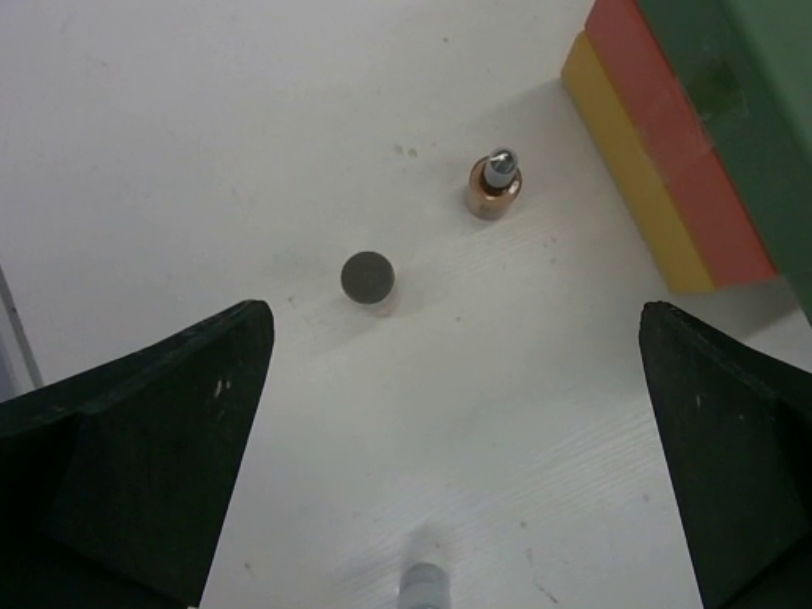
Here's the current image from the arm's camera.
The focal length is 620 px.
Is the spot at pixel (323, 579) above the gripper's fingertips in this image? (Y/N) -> N
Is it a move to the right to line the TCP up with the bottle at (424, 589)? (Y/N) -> N
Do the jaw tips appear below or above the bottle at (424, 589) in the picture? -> above
